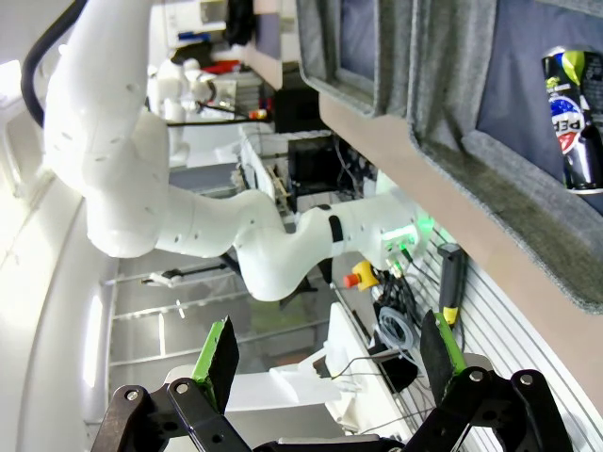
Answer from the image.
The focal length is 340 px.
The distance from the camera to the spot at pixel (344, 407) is 105.1 centimeters.
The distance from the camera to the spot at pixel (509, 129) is 29.2 centimeters.
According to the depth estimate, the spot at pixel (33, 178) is 216.4 centimeters from the camera.
